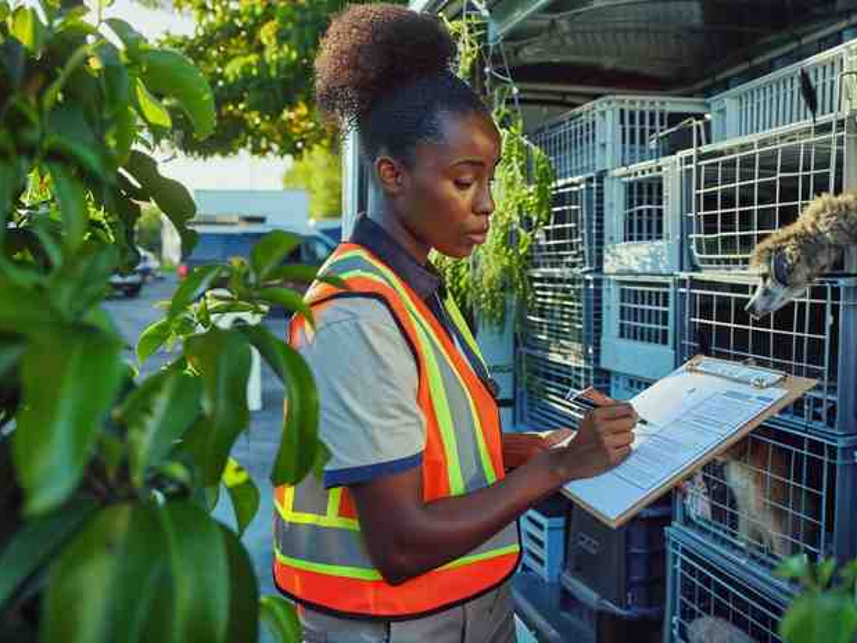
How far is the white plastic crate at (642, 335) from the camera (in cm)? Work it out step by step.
Edges: (638, 276), (638, 378)
True span ≈ 30.4 cm
Span in pixels = 378 - 276 = 102 px
Focal length ≈ 900 px
Distance = focal length * true span / span in pixels = 900 * 30.4 / 102 = 268.2 cm
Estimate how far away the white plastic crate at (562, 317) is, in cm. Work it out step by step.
Edges: (567, 269), (567, 363)
True span ≈ 33.0 cm
Span in pixels = 363 - 269 = 94 px
Distance = focal length * true span / span in pixels = 900 * 33.0 / 94 = 316.0 cm
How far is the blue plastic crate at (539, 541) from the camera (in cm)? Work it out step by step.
Edges: (542, 513), (540, 577)
True span ≈ 22.0 cm
Span in pixels = sqrt((542 - 540)^2 + (577 - 513)^2) = 64 px
Distance = focal length * true span / span in pixels = 900 * 22.0 / 64 = 309.4 cm
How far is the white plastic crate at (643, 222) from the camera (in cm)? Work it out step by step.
Edges: (645, 161), (642, 274)
True span ≈ 34.5 cm
Span in pixels = sqrt((645 - 642)^2 + (274 - 161)^2) = 113 px
Distance = focal length * true span / span in pixels = 900 * 34.5 / 113 = 274.8 cm
